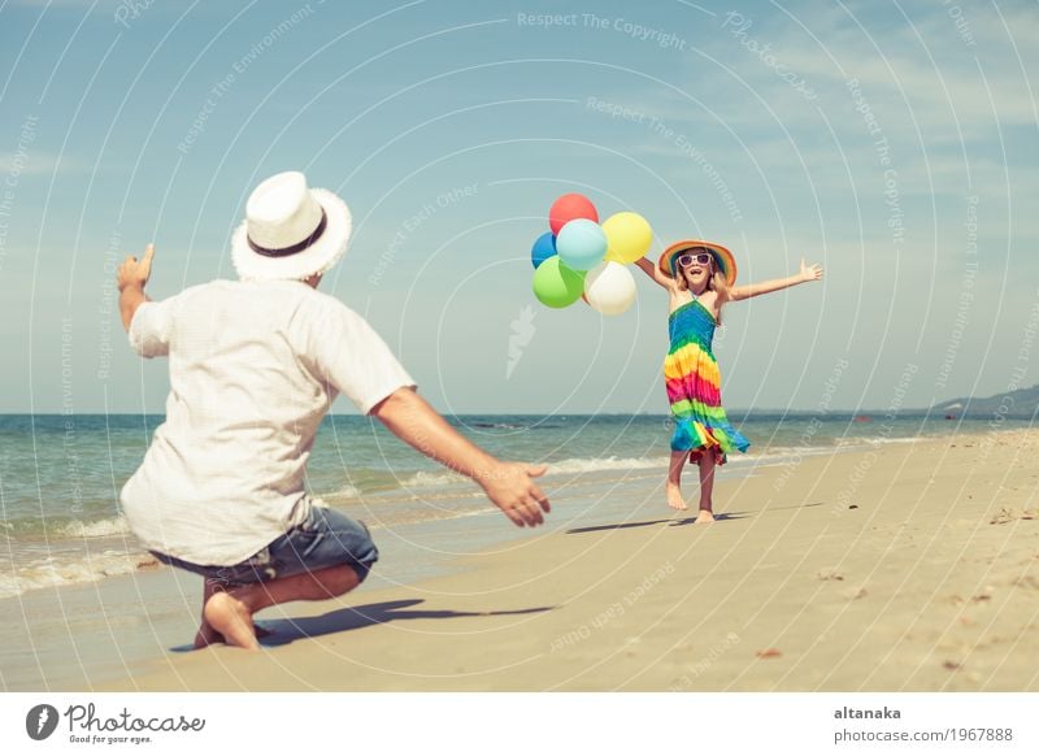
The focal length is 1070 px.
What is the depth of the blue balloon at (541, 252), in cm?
964.1
